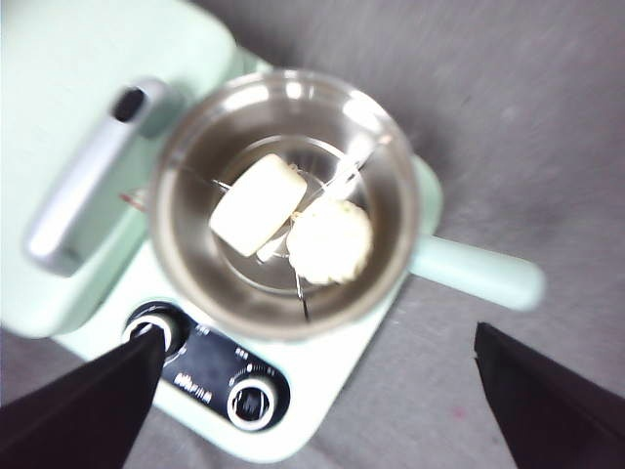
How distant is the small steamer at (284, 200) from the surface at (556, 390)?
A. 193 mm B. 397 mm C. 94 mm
A. 193 mm
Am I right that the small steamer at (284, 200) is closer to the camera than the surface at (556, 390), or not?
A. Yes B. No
B. No
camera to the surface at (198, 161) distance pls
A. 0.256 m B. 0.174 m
A. 0.256 m
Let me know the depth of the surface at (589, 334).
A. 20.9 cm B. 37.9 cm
B. 37.9 cm
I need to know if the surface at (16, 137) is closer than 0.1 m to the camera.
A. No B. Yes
A. No
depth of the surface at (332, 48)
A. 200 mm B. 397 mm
B. 397 mm
